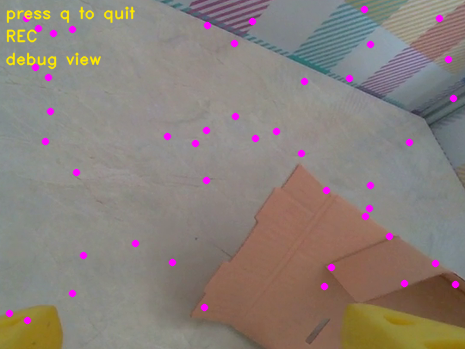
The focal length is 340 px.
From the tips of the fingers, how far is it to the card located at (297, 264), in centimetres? 10.9 cm
